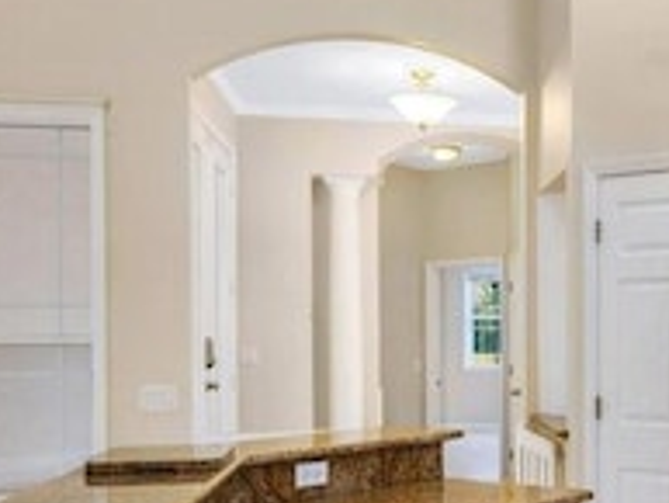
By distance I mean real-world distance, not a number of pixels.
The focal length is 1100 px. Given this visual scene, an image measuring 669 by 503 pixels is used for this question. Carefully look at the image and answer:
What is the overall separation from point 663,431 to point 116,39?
290 cm

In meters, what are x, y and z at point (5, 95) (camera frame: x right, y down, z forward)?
(-1.30, -0.62, 5.05)

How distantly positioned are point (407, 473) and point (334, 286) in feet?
19.5

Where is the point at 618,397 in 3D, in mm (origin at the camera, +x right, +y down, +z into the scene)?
(1158, 592, 4351)

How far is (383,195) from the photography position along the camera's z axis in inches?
415

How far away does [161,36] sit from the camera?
5.25 m

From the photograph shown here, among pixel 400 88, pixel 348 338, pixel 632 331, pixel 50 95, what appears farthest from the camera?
pixel 348 338

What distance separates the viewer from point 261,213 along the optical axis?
8865 mm

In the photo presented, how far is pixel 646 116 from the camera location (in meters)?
4.38

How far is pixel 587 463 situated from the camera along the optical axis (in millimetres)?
4439

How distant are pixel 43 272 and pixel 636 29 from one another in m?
2.75

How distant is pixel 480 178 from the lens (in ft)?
34.3

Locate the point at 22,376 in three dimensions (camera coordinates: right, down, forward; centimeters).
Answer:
(-130, 56, 519)

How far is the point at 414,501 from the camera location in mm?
3146

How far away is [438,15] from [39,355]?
2.44 meters

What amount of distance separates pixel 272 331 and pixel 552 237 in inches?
125

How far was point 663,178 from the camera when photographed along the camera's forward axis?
4308 mm

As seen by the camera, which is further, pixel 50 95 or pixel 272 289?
pixel 272 289

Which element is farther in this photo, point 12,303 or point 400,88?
point 400,88

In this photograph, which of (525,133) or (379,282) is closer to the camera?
(525,133)

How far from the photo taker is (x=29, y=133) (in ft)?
17.0

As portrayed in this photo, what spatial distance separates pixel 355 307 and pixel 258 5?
4391 mm

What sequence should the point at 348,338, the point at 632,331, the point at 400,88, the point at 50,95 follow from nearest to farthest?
1. the point at 632,331
2. the point at 50,95
3. the point at 400,88
4. the point at 348,338
